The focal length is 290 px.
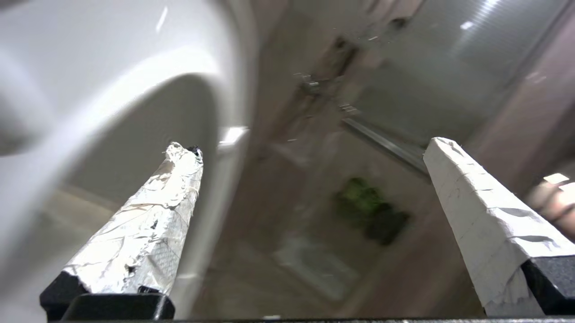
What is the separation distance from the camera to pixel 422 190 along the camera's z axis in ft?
4.817

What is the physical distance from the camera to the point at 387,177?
1.503 metres

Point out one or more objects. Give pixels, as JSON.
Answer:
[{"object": "white seat", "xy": [90, 67]}]

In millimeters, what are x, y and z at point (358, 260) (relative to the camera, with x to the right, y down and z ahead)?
(380, 512, 1564)

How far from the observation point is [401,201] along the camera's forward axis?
1495 millimetres

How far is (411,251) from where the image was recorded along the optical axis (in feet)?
4.907

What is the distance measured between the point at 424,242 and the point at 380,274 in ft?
0.937

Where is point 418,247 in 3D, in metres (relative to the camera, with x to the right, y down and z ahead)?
(0.670, 0.423, 1.484)

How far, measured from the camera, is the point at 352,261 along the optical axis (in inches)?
61.87

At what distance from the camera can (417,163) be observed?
4.775 ft

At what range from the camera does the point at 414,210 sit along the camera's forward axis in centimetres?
148.2

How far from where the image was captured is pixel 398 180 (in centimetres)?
149.1

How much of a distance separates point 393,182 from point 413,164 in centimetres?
13.4

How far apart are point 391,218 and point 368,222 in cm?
11.8
